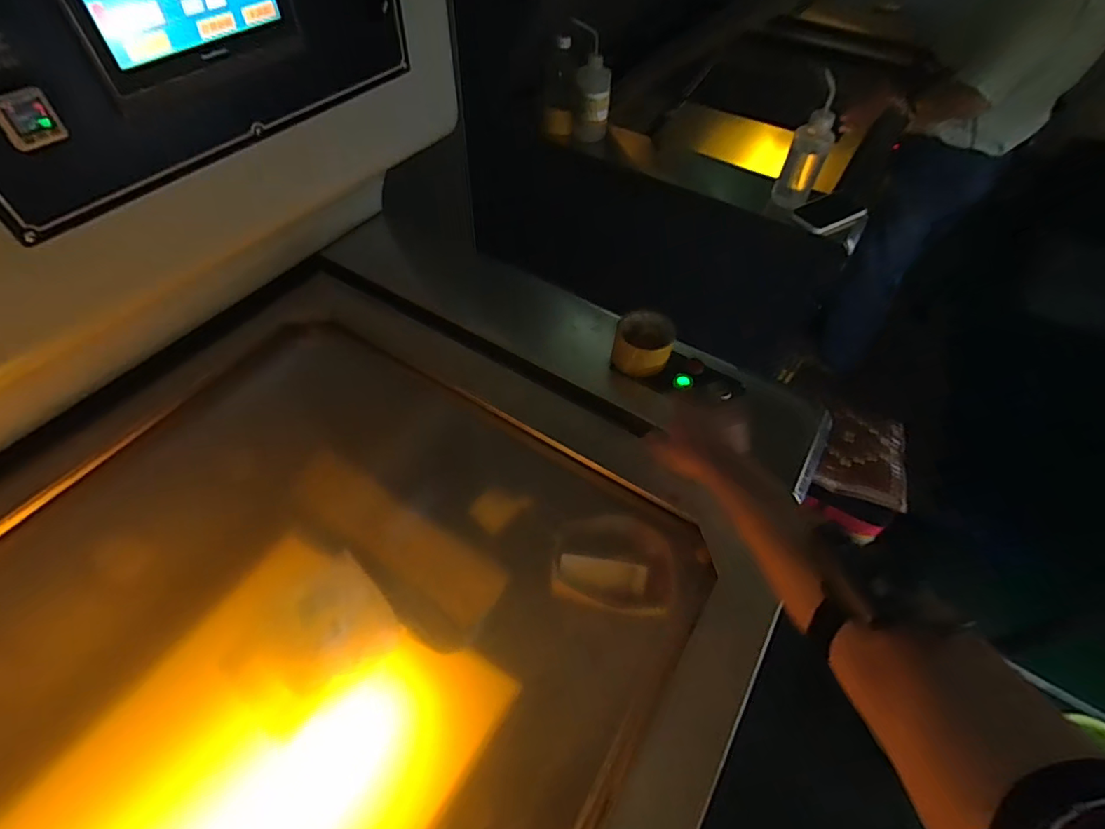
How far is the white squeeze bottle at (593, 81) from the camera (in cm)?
111.2
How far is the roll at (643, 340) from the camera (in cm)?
75.5
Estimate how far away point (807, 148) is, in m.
0.93
